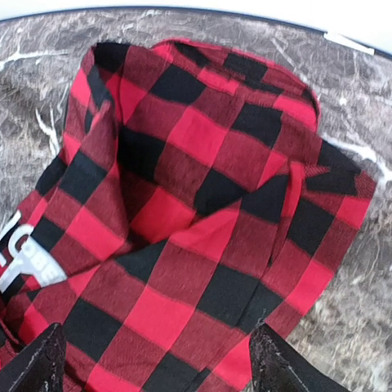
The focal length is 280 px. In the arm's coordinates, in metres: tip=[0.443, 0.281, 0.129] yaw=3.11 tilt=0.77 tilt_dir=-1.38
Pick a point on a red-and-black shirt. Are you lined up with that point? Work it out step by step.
Red-and-black shirt: at (190, 205)
Going straight down, the gripper lands at: (186, 311)
Offset right in the image ≈ 0.003 m
Offset up in the image ≈ 0.078 m
Image right, in the arm's axes = (cos(yaw), sin(yaw)) = (cos(3.11), sin(3.11)) = (-1.000, 0.032)
Image up, in the arm's axes = (-sin(yaw), cos(yaw)) = (-0.032, -1.000)
Move = offset right × image right + offset up × image up = 0.003 × (-1.000, 0.032) + 0.078 × (-0.032, -1.000) = (-0.005, -0.078) m
New position = tip + move = (0.443, 0.281) + (-0.005, -0.078) = (0.438, 0.203) m
Length of the move = √((-0.005)² + (-0.078)²) = 0.078 m
Lined up (within 0.02 m)? 0.078 ≥ 0.02, so no
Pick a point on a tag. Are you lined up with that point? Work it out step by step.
Tag: at (20, 258)
Going straight down, the gripper lands at: (186, 311)
Offset right in the image ≈ -0.148 m
Offset up in the image ≈ 0.036 m
Image right, in the arm's axes = (cos(yaw), sin(yaw)) = (cos(3.11), sin(3.11)) = (-1.000, 0.032)
Image up, in the arm's axes = (-sin(yaw), cos(yaw)) = (-0.032, -1.000)
Move = offset right × image right + offset up × image up = -0.148 × (-1.000, 0.032) + 0.036 × (-0.032, -1.000) = (0.147, -0.041) m
New position = tip + move = (0.443, 0.281) + (0.147, -0.041) = (0.590, 0.240) m
Length of the move = √(0.147² + (-0.041)²) = 0.153 m
Lined up (within 0.02 m)? 0.153 ≥ 0.02, so no
